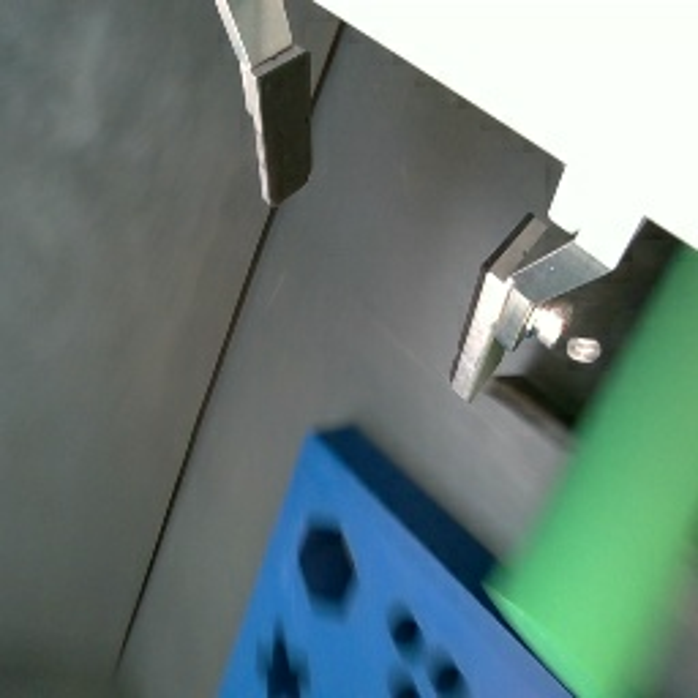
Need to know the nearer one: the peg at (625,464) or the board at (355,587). The peg
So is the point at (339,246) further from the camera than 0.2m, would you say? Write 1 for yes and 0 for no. 1
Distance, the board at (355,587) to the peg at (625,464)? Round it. 0.15m
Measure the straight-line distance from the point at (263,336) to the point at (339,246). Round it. 0.09m
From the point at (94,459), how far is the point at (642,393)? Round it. 0.40m
